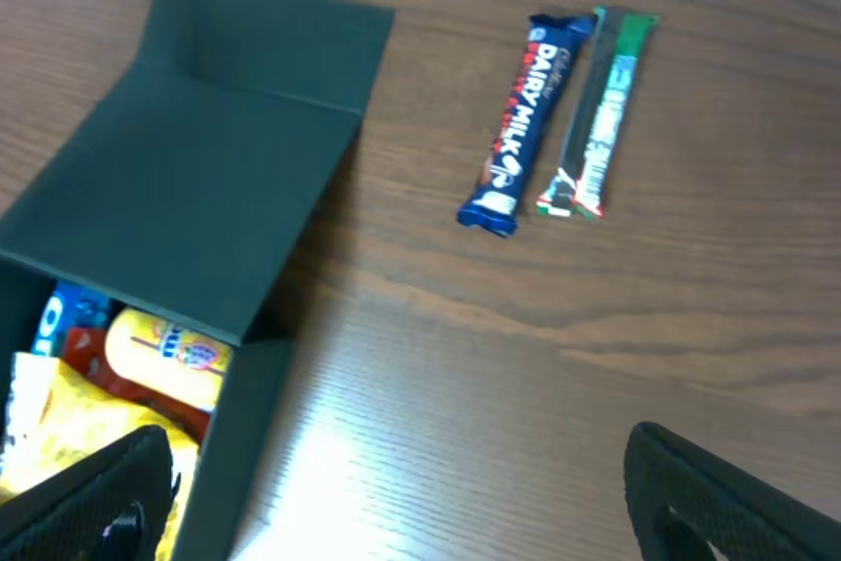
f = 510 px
the dark Eclipse box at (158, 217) forward distance from tips along the gripper's axis = 242 millimeters.
the yellow packet at (69, 419) forward distance from tips along the gripper's axis = 187 millimeters.
required lateral move for the dark Eclipse box = Left.
the yellow packet at (69, 419) L-R distance from jaws = Left: 212 millimeters.
